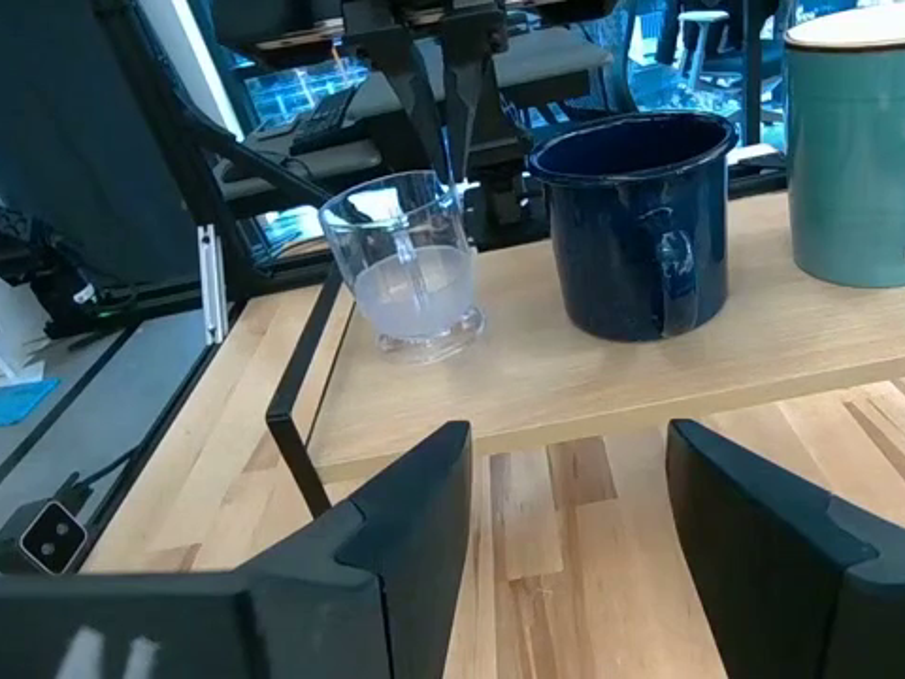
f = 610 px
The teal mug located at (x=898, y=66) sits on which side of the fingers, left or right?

Right, that's it.

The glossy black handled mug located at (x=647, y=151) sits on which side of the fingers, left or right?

Right, that's it.

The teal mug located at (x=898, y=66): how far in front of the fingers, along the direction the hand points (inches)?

The teal mug located at (x=898, y=66): 6.9 in.

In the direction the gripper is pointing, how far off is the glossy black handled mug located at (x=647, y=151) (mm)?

That'd be 254 mm.

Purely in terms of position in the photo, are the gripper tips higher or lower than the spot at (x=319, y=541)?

The gripper tips are higher in the photo.

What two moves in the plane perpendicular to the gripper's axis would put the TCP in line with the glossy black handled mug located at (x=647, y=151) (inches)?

Go 2.4 in to the right and 1.4 in up.

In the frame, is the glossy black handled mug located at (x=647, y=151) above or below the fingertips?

In the frame, the glossy black handled mug located at (x=647, y=151) is above the fingertips.

